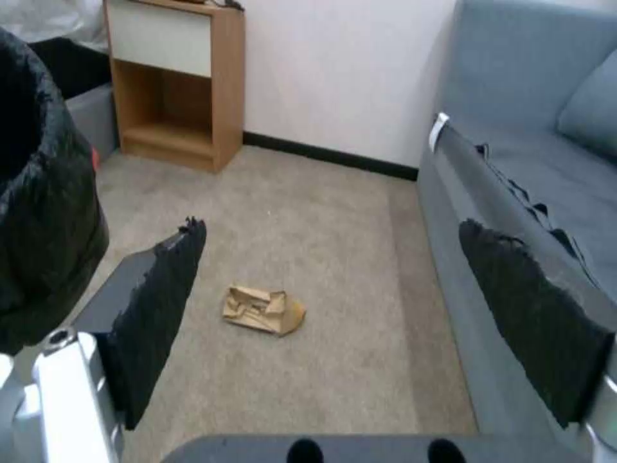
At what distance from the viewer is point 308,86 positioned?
1.375 m

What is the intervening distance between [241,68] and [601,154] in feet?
4.142

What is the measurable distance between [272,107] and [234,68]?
0.221 metres

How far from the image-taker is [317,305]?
77.9 cm

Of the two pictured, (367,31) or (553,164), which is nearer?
(553,164)

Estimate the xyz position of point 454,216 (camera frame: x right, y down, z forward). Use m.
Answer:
(0.373, -0.031, 0.800)

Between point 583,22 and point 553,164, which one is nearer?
point 553,164

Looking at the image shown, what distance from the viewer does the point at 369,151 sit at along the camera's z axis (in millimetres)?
1434

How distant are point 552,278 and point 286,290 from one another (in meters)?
0.736

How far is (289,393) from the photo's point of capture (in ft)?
1.953

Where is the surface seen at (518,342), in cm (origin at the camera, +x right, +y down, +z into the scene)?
(6.4, 2.5, 9.5)

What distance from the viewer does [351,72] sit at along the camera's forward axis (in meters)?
1.329

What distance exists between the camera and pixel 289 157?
1.448 metres

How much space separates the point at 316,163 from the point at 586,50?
3.269ft

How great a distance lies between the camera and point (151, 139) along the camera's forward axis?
1.222m

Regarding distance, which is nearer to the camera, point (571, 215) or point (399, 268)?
point (571, 215)

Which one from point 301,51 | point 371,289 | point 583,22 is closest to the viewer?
point 371,289

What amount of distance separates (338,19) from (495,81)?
61.7 cm

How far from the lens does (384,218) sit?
1.149 m

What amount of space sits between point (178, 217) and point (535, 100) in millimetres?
1242

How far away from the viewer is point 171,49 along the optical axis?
1.075m

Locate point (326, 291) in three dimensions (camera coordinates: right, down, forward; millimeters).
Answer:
(45, 116, 823)

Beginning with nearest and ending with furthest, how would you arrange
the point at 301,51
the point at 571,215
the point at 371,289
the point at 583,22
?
the point at 571,215, the point at 371,289, the point at 583,22, the point at 301,51
